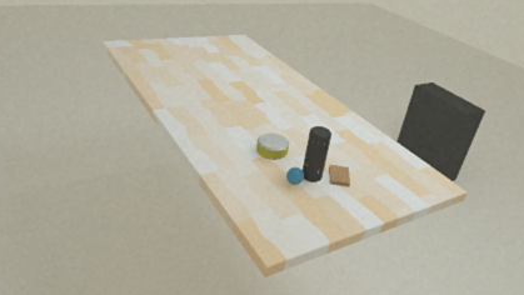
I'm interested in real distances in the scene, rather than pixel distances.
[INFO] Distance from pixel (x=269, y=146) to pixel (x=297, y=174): 131 mm
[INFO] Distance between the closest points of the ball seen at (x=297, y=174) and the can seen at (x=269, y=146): 79 mm
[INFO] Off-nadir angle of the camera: 59°
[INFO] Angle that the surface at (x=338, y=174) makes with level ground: 1°
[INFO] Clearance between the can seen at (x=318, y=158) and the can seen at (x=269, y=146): 72 mm
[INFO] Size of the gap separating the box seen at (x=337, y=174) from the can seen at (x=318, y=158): 19 mm
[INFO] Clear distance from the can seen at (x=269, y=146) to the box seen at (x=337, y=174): 115 mm
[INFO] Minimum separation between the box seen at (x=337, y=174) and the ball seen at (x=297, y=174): 68 mm
